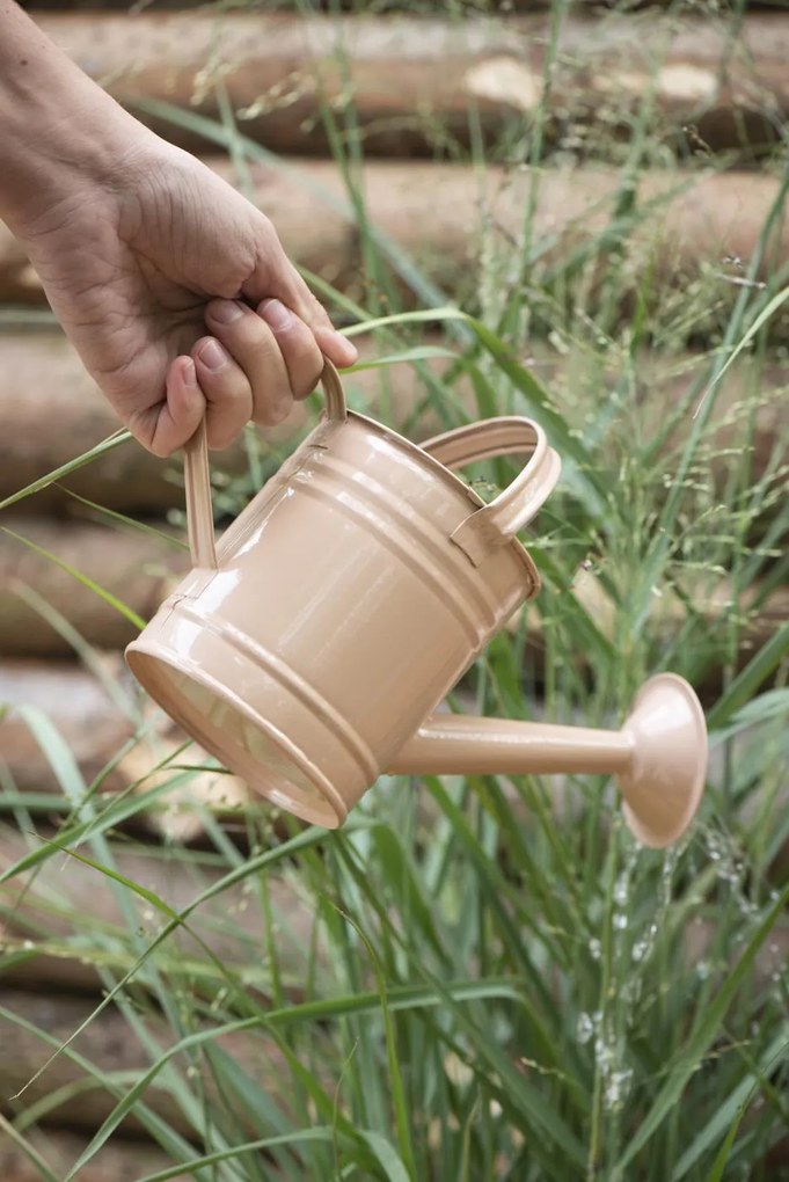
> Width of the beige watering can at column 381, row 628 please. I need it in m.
0.17 m.
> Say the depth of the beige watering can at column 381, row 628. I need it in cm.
66 cm.
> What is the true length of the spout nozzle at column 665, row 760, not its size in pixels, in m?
0.06 m.
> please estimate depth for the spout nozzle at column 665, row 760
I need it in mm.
747 mm.
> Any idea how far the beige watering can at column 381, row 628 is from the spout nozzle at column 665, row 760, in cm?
14 cm.
